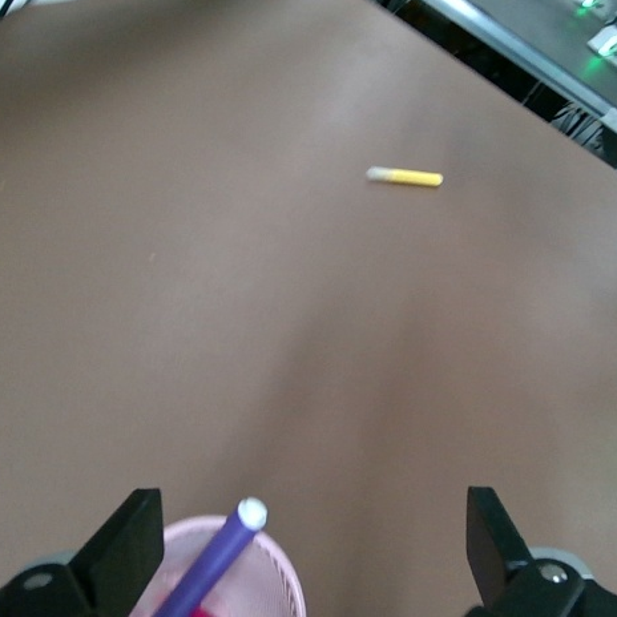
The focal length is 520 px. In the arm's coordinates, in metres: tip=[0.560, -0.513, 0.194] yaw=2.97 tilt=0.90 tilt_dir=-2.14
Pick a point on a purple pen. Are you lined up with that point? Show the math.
Purple pen: pixel (247, 517)
Spot straight below the gripper: (212, 592)
Gap right in the picture ≈ -0.004 m
Gap up in the picture ≈ 0.016 m
Picture right, in the arm's axes = (cos(yaw), sin(yaw)) = (cos(2.97), sin(2.97)) = (-0.985, 0.171)
Picture up, in the arm's axes = (-sin(yaw), cos(yaw)) = (-0.171, -0.985)
Move = gap right × picture right + gap up × picture up = -0.004 × (-0.985, 0.171) + 0.016 × (-0.171, -0.985) = (0.001, -0.016) m
Target = tip + move = (0.560, -0.513) + (0.001, -0.016) = (0.561, -0.529) m
Distance to move = √(0.001² + (-0.016)²) = 0.016 m
Lined up (within 0.02 m)? 0.016 < 0.02, so yes
